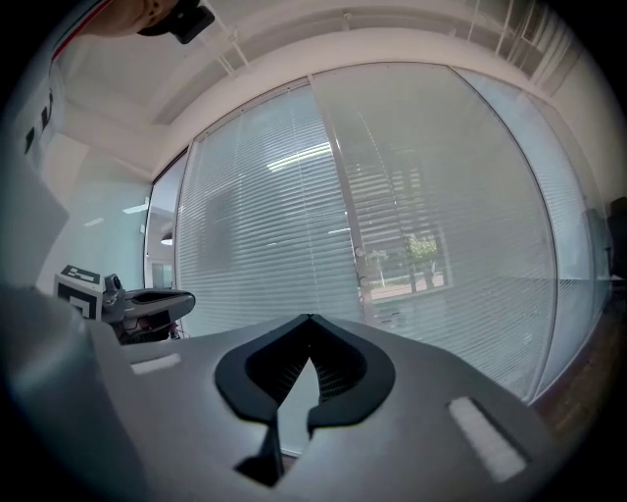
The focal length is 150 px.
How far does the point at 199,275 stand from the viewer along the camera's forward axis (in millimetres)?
549

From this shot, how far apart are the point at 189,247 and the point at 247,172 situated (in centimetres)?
44.8

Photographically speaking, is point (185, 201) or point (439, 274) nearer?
point (439, 274)

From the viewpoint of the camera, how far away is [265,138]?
51.5 centimetres

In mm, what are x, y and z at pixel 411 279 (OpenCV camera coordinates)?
(257, 81, 340)

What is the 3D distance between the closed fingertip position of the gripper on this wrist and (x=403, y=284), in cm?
34.3

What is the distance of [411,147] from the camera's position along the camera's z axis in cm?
35.4

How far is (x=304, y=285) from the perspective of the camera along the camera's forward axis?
0.424m

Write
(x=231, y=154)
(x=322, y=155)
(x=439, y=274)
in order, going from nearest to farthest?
1. (x=439, y=274)
2. (x=322, y=155)
3. (x=231, y=154)

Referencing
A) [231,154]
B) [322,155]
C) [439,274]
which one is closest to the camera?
[439,274]

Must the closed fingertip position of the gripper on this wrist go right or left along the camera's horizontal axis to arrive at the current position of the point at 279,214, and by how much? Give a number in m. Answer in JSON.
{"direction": "left", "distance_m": 0.103}

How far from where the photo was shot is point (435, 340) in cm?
29.9

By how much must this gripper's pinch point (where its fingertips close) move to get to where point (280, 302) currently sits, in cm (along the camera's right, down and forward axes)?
(-9.5, 11.3, 33.1)

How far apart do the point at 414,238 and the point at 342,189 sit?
0.244m

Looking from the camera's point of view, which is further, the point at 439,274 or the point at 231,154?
the point at 231,154

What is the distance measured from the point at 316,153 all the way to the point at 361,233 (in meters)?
0.308

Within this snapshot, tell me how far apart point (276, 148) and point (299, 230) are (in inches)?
13.68

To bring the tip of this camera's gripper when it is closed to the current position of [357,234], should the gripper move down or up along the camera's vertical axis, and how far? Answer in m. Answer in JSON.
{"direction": "up", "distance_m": 0.091}

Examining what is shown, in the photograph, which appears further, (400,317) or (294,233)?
(294,233)

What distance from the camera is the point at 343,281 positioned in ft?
1.293

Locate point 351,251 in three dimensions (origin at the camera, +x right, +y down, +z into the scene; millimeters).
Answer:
(102, 7, 393)

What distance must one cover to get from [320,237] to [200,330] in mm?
675

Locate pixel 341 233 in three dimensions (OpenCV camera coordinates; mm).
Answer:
(78, -42, 405)

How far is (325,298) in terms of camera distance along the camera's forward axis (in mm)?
401

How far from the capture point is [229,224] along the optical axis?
1.711 ft

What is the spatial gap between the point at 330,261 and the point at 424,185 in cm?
34.8

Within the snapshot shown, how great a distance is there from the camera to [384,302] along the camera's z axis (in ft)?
1.174
